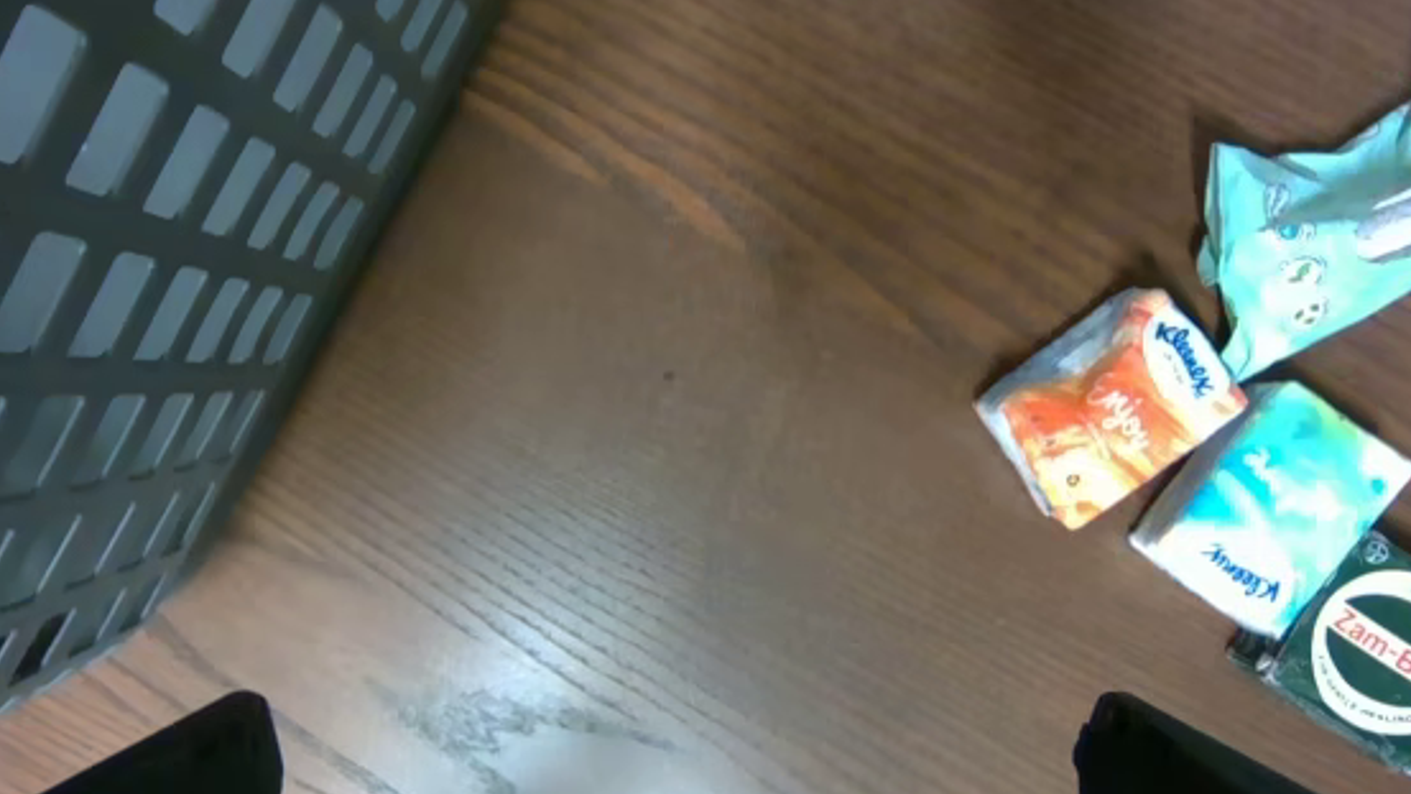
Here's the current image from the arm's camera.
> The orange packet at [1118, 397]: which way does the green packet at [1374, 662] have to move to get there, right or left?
left
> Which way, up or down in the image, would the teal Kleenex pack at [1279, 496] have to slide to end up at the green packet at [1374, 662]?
down
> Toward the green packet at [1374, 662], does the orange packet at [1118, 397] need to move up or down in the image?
down
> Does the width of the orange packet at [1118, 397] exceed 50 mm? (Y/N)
Y
